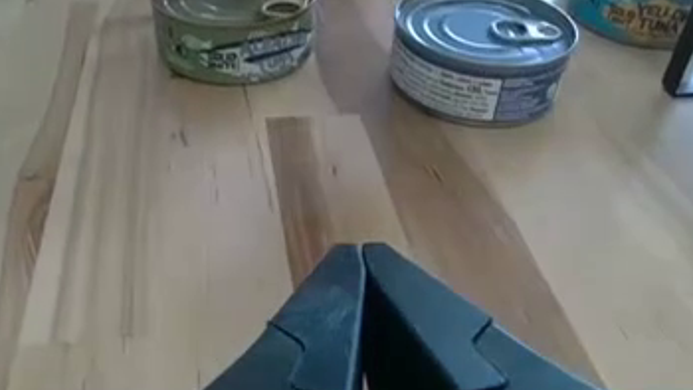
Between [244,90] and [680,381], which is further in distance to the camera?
[244,90]

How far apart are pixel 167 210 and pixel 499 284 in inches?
4.90

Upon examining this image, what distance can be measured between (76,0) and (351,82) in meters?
0.187

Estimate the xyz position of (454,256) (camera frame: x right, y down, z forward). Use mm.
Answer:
(38, 22, 235)

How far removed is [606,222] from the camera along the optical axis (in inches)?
10.01

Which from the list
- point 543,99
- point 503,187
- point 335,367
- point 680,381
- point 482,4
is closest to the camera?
point 335,367

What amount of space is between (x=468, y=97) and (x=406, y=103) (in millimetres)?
32

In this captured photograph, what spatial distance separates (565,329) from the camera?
214 mm

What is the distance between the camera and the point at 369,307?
0.281 feet

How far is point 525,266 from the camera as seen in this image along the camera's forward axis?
0.234m

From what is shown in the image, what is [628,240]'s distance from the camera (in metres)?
0.248

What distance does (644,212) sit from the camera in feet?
0.852

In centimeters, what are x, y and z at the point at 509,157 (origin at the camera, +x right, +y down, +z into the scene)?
(7.0, -1.7, 28.1)

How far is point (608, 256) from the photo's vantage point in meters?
0.240

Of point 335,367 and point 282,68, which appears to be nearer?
point 335,367

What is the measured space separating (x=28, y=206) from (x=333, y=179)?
119mm

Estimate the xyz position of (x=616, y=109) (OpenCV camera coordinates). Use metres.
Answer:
(0.130, -0.041, 0.315)

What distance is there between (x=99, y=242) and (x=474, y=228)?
13.8 cm

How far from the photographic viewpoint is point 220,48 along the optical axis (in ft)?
0.977

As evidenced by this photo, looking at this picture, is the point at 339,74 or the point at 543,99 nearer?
the point at 543,99

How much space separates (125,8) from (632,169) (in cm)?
28.8

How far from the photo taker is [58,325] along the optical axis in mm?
200

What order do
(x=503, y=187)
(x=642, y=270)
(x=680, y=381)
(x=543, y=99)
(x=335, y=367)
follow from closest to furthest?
(x=335, y=367)
(x=680, y=381)
(x=642, y=270)
(x=503, y=187)
(x=543, y=99)
